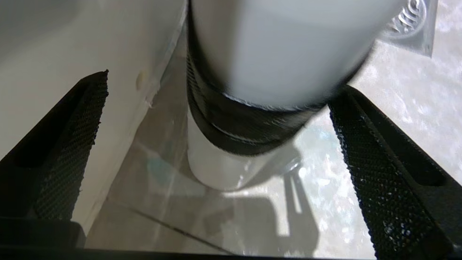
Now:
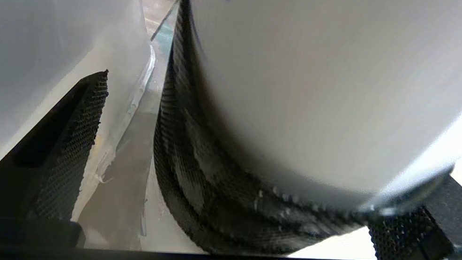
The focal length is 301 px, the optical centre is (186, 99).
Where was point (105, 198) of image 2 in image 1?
[154, 120]
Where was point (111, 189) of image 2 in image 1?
[158, 113]
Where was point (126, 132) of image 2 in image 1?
[168, 67]
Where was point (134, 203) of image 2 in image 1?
[177, 123]
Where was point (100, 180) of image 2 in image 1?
[150, 106]
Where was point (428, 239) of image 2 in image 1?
on the gripper
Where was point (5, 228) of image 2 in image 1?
on the gripper
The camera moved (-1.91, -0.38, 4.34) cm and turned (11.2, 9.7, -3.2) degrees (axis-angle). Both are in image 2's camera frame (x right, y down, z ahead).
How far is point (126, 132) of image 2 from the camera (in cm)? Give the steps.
Match in image 1: (168, 67)
Lens distortion: small
With the camera's turn undone = (168, 67) rotated by (-11.2, -9.7, 3.2) degrees = (116, 124)
Disparity in x = 116 - 126 = -10 px
Pixels from centre = 116 - 186 = -70 px
Depth = (focal length * move right - pixels from centre * move ahead) / disparity = (301 * (-1.91) - (-70) * 4.34) / (-10) = (-574.91 - (-303.8)) / (-10) = -271.11 / (-10) = 27.1 cm
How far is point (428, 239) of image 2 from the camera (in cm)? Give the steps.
Match in image 1: it moves with the camera, so can't triangulate
Estimated depth ~ 6.7 cm
